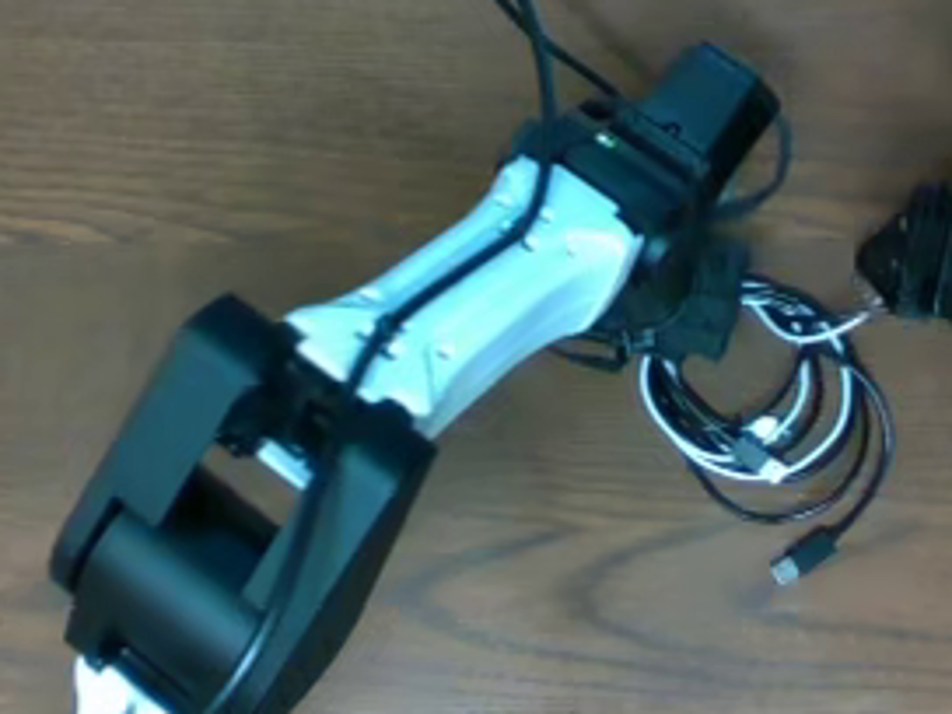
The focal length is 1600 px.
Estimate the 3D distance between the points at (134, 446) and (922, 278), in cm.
41.4
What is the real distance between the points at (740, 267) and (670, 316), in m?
0.048
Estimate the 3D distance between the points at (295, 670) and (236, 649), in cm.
2.0
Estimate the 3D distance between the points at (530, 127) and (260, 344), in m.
0.221
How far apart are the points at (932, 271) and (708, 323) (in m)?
0.120
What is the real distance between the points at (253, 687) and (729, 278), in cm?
40.3
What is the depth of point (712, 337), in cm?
82.6
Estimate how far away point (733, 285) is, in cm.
82.9
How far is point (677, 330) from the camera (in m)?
0.832
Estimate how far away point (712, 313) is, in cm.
82.9
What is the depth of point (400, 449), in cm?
50.2
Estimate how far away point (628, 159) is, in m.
0.675
